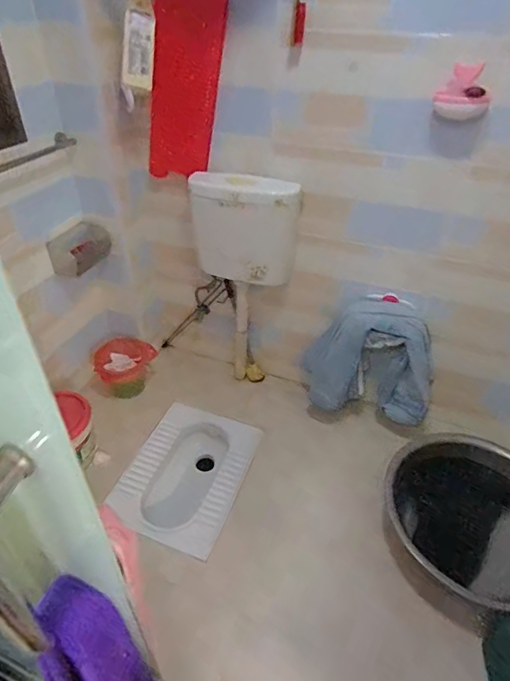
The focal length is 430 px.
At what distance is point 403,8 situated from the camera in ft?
3.750

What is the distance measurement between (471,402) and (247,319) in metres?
0.907

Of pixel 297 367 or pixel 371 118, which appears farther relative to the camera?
pixel 297 367

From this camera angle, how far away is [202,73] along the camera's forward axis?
1278 mm

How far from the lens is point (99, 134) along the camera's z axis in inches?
56.37

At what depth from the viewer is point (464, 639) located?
1.302 metres

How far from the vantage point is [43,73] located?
1234 millimetres

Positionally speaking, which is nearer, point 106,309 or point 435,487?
point 435,487

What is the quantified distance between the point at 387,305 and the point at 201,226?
0.754m

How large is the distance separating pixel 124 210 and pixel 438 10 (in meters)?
1.134

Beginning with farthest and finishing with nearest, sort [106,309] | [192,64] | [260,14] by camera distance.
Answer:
[106,309]
[192,64]
[260,14]

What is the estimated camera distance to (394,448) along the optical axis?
5.381 ft

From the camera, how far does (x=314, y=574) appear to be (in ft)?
4.934

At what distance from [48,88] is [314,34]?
0.794 metres

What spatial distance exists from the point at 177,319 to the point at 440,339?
106.7 cm

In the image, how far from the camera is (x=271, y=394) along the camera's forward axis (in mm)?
1912

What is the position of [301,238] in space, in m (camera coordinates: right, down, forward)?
(0.176, -0.386, 1.633)

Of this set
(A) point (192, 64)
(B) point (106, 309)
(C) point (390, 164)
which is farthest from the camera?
(B) point (106, 309)

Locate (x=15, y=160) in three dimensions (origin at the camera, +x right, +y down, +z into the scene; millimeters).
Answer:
(-725, -546, 1284)

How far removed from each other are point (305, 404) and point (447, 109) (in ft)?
3.838

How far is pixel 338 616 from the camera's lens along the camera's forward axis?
4.693ft

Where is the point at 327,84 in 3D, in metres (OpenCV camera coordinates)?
(0.214, -0.761, 1.277)

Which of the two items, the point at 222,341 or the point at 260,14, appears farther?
the point at 222,341
